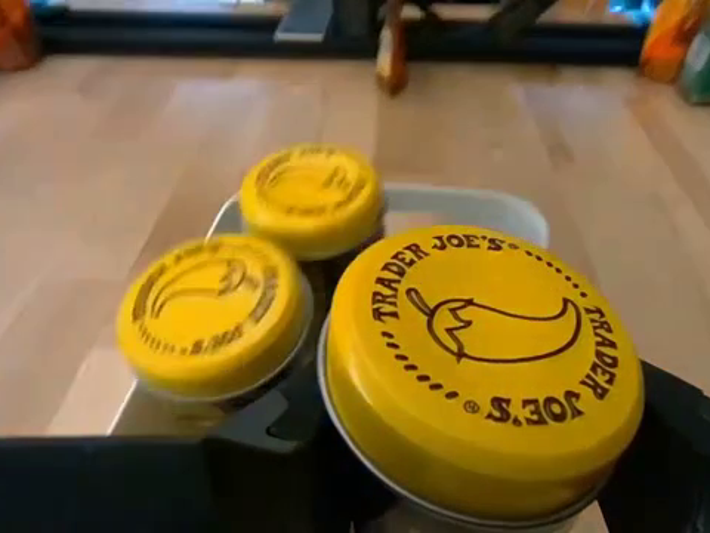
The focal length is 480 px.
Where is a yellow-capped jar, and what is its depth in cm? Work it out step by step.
Position in the image: (482, 369)
Edges: (340, 283), (612, 464)
Size in the image = √((612 - 340)² + (464 - 283)²) = 327 px
Physical size ≈ 4.5 cm
Distance from the camera = focal length × physical size / size in the image = 480 × 4.5 / 327 = 6.6 cm
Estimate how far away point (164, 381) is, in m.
0.12
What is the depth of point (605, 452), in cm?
6.1
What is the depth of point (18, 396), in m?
0.23
